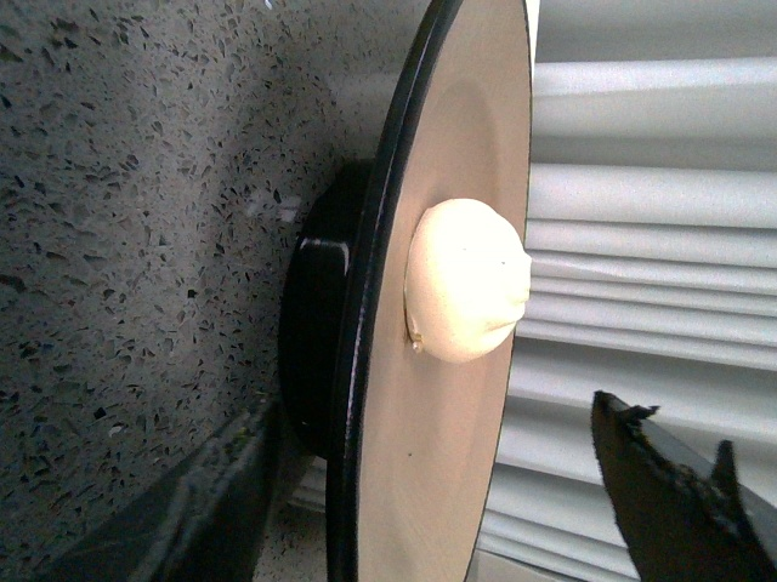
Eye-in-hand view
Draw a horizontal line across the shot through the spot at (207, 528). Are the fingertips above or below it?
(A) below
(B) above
(B) above
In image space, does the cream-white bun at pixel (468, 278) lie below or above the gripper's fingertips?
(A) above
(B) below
(A) above
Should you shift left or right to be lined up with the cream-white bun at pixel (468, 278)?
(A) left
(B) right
(B) right
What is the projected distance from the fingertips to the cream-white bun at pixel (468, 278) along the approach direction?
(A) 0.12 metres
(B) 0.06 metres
(B) 0.06 metres
